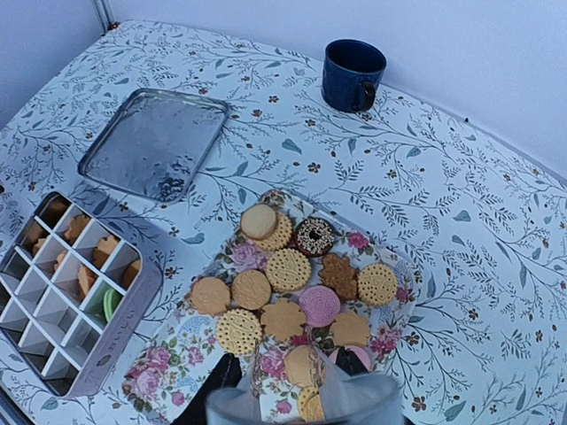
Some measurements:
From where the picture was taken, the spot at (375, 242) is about 325 mm away.
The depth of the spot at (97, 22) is 584 mm.
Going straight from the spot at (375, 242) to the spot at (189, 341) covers 227 mm.
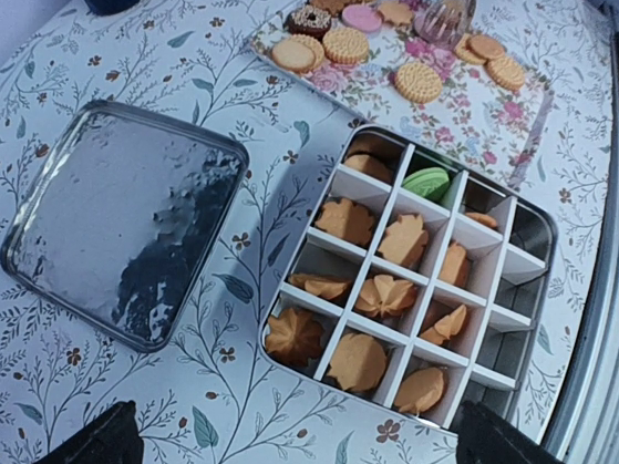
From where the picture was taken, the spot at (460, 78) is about 356 mm away.
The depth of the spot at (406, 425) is 253 mm.
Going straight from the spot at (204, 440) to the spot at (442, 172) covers 265 mm.
